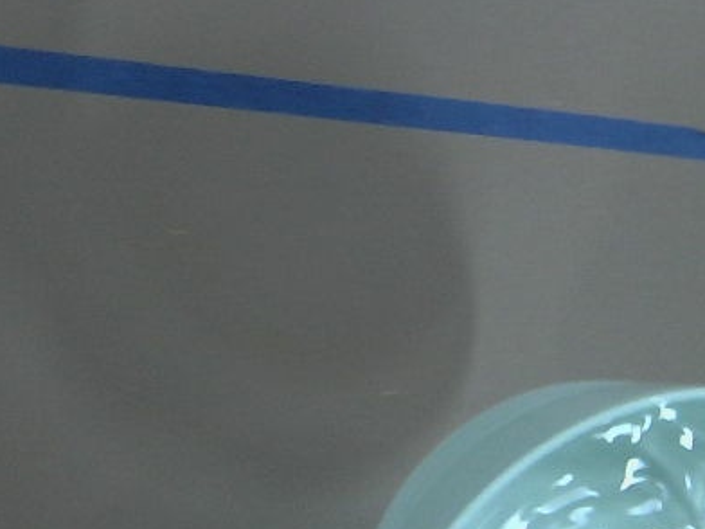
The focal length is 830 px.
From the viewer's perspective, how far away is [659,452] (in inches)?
8.72

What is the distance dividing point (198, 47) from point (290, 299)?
79mm

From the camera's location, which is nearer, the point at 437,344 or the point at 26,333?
the point at 26,333

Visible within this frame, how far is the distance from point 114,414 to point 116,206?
0.062 m

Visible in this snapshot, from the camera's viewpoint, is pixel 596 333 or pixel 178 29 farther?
pixel 596 333

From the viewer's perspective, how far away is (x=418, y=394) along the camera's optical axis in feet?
0.876

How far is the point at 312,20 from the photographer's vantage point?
24.3cm

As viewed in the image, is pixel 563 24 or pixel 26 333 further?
pixel 563 24

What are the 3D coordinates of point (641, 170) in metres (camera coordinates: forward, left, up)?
(0.273, -0.093, 0.030)

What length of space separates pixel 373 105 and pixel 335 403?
93mm

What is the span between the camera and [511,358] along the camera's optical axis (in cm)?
27.3

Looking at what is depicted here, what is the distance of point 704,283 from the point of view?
0.284 m

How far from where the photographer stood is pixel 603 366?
280mm

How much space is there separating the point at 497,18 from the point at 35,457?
19.1 cm

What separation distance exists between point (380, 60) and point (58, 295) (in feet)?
0.385

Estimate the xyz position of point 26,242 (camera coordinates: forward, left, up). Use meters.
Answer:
(0.234, 0.093, 0.006)

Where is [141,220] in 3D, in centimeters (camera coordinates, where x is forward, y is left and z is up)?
(24.0, 6.2, 1.3)

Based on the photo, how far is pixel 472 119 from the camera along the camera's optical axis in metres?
0.258

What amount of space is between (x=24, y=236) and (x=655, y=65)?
0.657 ft

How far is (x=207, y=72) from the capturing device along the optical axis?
9.38 inches

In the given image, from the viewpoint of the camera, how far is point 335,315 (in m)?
0.257
